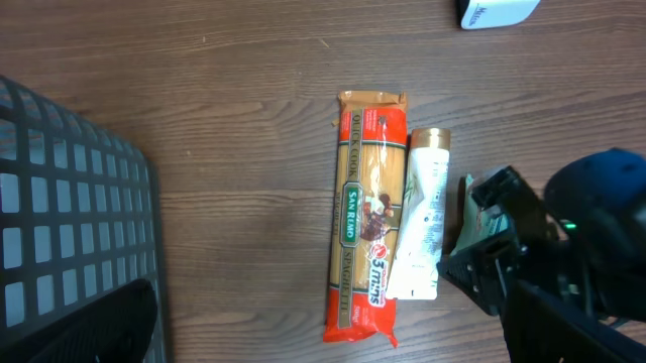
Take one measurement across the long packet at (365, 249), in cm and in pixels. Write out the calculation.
Physical span ≈ 30.8 cm
Edges: (360, 339), (376, 92)
Apparent span = √((376 − 360)² + (339 − 92)²) = 248 px
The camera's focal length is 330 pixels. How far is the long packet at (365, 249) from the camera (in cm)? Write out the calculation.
Distance = focal length × physical span / apparent span = 330 × 30.8 / 248 = 41.0 cm
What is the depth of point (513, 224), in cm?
28.4
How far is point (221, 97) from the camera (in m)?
0.461
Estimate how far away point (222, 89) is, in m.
0.462
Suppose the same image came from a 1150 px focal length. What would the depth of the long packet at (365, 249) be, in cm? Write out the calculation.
Distance = focal length × physical span / apparent span = 1150 × 30.8 / 248 = 142.8 cm
